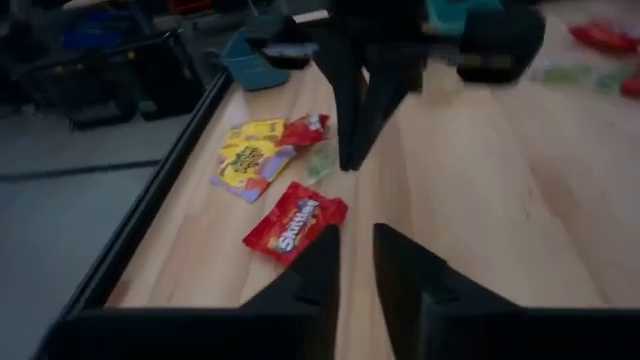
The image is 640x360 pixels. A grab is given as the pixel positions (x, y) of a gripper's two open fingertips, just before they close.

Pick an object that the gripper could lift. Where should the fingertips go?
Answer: [[268, 206], [322, 238]]

